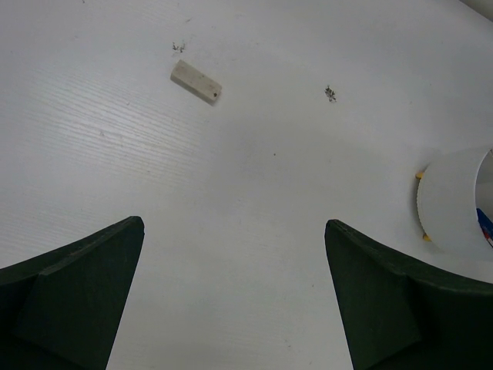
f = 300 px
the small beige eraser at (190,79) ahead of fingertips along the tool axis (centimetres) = 22
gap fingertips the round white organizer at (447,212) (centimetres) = 33
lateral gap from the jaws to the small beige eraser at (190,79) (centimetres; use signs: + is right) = -5
